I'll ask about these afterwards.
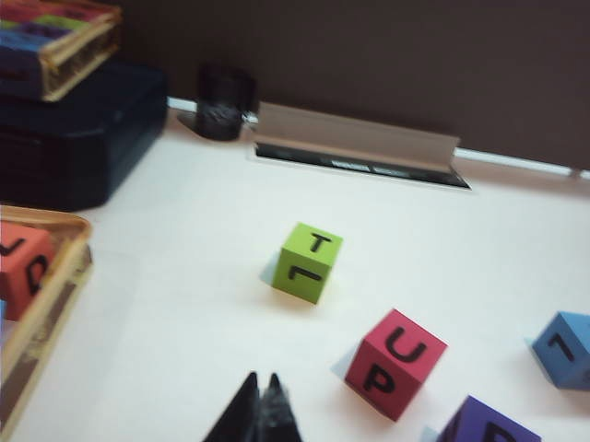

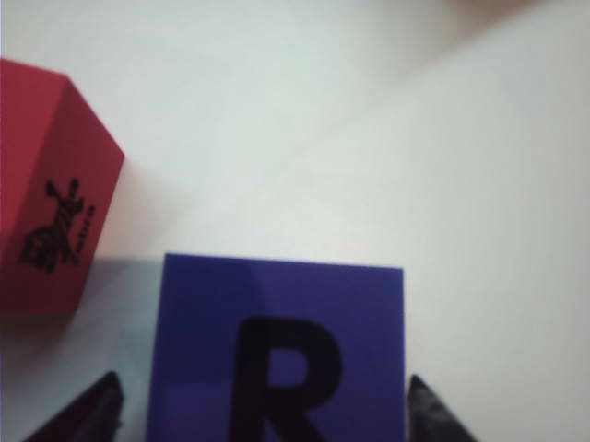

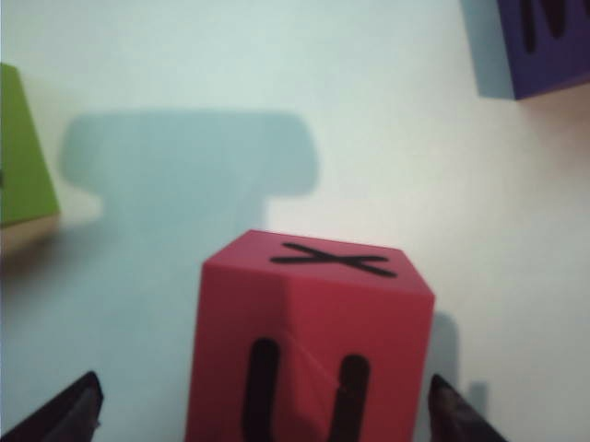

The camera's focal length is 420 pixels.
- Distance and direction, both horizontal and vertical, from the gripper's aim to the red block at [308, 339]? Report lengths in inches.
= right by 0.4 and up by 0.5
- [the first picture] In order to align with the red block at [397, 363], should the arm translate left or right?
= right
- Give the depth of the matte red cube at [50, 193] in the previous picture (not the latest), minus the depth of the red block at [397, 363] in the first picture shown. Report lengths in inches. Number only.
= -8.2
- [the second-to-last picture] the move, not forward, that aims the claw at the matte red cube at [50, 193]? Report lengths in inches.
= left by 1.8 and up by 1.6
